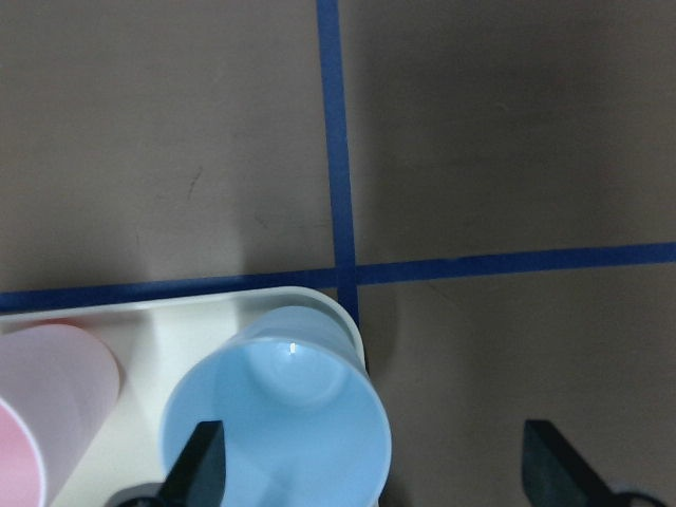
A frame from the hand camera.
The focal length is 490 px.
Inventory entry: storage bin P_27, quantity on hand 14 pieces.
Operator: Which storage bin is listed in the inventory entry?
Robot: The entry lists storage bin P_27.
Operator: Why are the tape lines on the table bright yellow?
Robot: They're not yellow; they're dark blue.
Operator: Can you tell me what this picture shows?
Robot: A light blue cup and a pink cup lie in a cream tray on a grey-brown surface marked with crossing blue tape, with dark gripper fingers at the bottom edge.
Operator: distance between the cream tray at <157, 321> and the surface at <509, 45>?
Robot: approx. 191 mm
Operator: What's the camera's distance to the cream tray at <157, 321>?
Robot: approx. 217 mm
Operator: How far back from the lens is the blue cup at <277, 418>?
Robot: approx. 206 mm
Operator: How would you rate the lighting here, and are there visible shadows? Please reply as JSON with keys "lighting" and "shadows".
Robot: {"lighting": "dim", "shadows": true}
